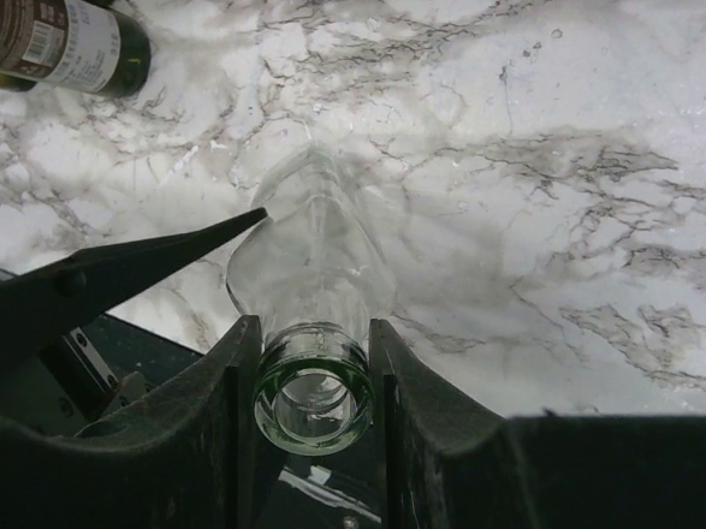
Query: From the camera, how far is the spot at 467,343? A rough figure will do.
Result: 342 mm.
Query: Is the spot at 284,120 at less than 200 mm from the camera?
Result: No
Query: At what distance from the camera does the spot at 102,304 appear? A rough figure will do.
Result: About 152 mm.
Query: Let me check the distance from the spot at 102,304 to the spot at 503,384. A rough figure will do.
Result: Roughly 256 mm.
Query: Depth to the spot at 440,186, please. A rough figure will do.
Result: 343 mm from the camera.
Query: What distance separates the spot at 440,186 from the spot at 284,120? A rough figure will do.
Result: I get 134 mm.
